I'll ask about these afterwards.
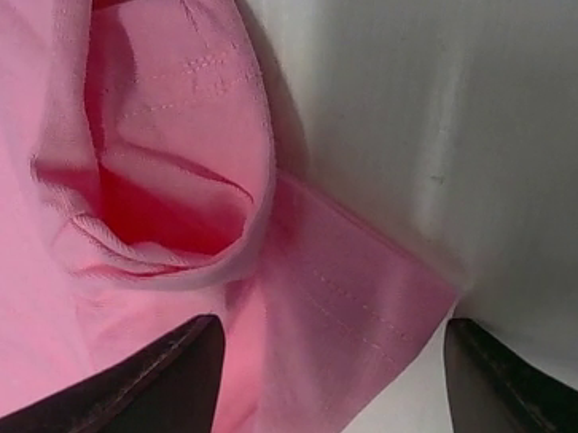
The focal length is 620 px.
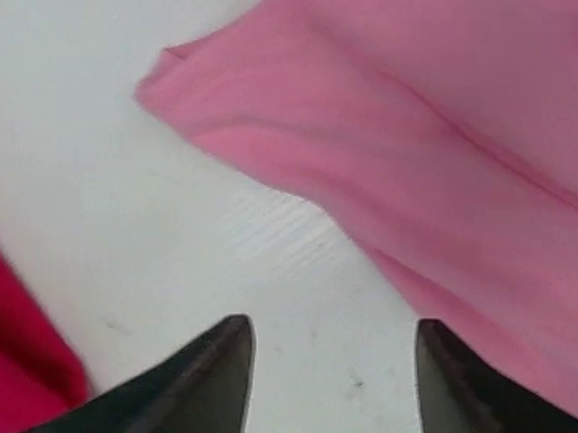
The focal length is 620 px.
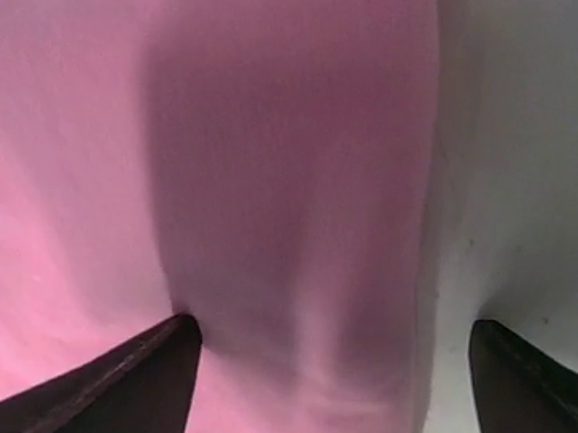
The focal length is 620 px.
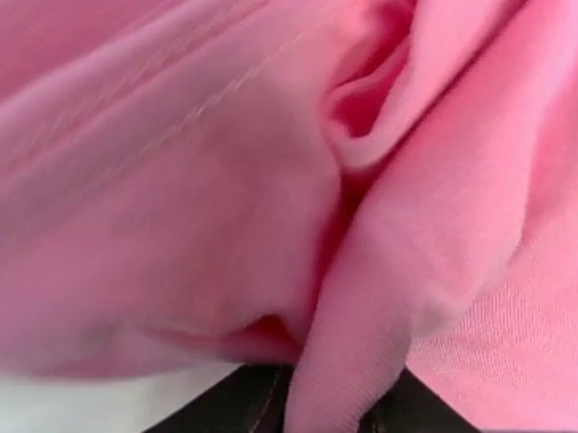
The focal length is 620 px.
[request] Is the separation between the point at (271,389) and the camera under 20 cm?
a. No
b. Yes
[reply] b.
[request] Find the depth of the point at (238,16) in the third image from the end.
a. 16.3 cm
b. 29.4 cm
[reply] b.
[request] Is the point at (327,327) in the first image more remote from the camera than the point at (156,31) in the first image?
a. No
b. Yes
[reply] b.
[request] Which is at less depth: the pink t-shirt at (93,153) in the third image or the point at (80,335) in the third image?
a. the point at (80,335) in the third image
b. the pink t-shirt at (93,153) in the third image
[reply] b.
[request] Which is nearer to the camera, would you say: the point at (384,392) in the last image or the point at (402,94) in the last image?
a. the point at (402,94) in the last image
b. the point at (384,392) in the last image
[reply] b.
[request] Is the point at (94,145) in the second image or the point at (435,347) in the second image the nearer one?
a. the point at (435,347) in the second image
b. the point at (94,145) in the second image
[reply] a.
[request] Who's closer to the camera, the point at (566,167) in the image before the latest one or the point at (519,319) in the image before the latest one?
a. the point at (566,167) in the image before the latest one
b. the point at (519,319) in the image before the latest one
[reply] a.
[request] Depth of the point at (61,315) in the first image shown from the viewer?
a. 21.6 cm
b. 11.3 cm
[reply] a.
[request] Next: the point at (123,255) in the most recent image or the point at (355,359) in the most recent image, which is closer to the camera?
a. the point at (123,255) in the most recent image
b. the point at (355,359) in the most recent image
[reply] b.
